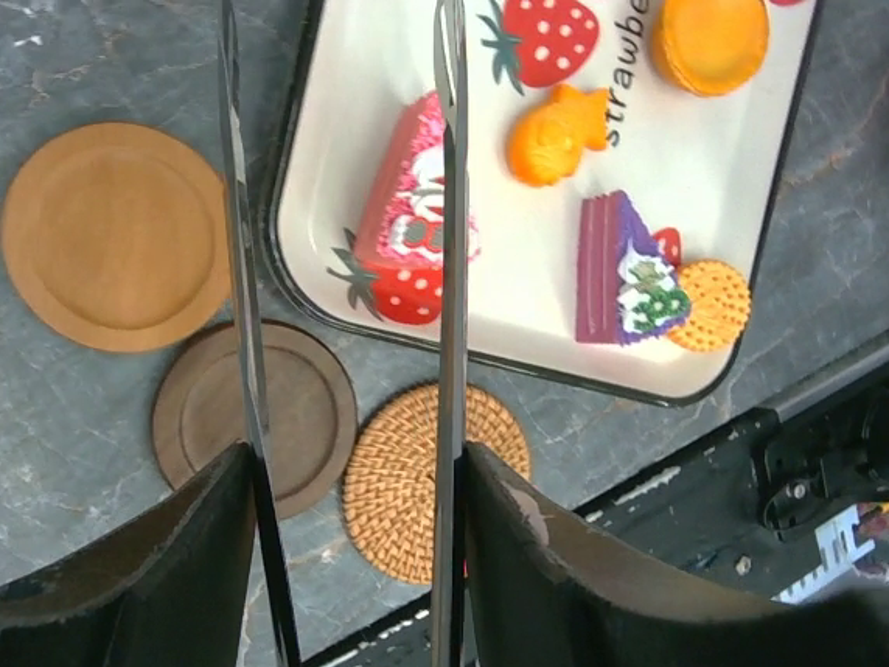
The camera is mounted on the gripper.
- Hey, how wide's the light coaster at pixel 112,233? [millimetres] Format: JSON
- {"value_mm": 84}
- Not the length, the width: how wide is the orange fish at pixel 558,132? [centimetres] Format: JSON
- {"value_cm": 3.1}
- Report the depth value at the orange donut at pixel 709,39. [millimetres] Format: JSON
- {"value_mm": 322}
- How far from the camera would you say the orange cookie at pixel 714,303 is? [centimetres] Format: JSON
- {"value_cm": 34.7}
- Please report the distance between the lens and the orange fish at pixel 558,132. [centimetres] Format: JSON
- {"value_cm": 30.5}
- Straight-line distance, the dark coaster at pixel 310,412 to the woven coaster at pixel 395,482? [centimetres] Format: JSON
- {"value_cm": 5.4}
